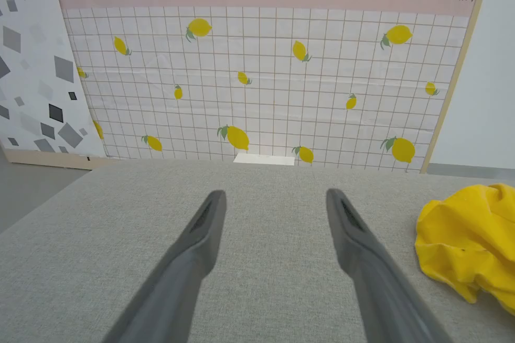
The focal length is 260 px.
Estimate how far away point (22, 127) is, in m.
1.028
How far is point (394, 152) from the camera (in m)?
0.880
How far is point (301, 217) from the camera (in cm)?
29.4
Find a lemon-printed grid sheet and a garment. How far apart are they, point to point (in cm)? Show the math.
Lemon-printed grid sheet: at (320, 80), depth ≈ 79.8 cm
Garment: at (506, 244), depth ≈ 19.7 cm
Difference in the image plane ≈ 36.5 cm
Depth difference = 79.8 − 19.7 = 60.1 cm
Total distance = √(difference in the image plane² + depth difference²) = √(36.5² + 60.1²) = 70.3 cm
